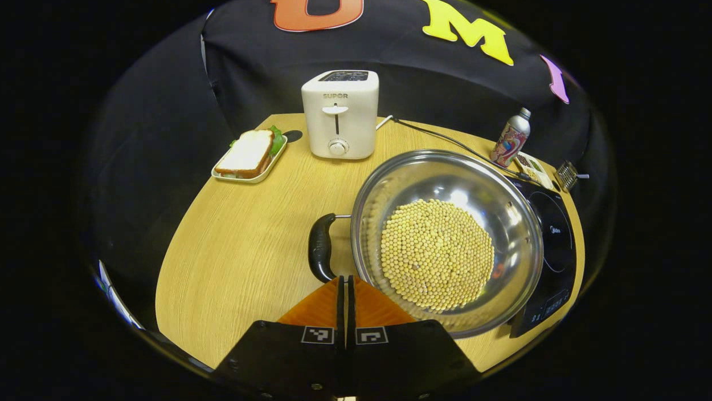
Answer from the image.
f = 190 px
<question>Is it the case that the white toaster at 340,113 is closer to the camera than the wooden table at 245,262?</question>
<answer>Nope.</answer>
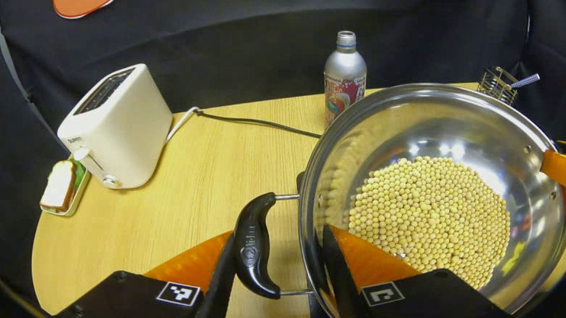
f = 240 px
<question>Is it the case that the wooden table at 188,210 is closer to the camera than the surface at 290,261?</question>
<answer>Nope.</answer>
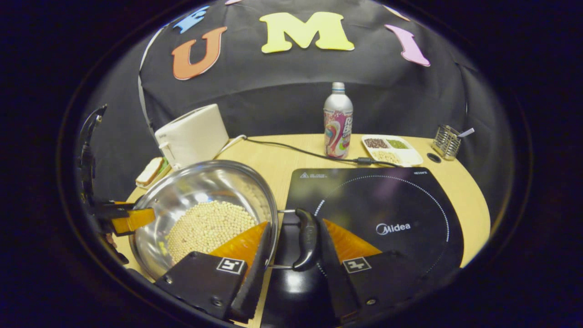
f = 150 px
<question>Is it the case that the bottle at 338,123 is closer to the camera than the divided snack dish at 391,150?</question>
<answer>Yep.</answer>
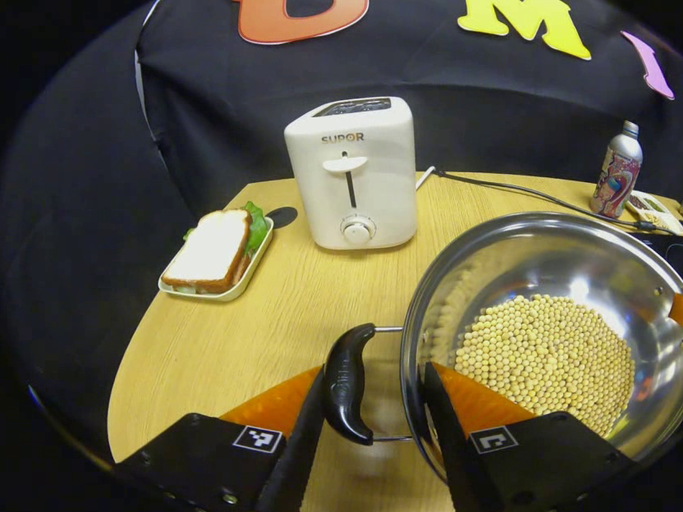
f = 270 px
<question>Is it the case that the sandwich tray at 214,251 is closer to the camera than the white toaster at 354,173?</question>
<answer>Nope.</answer>
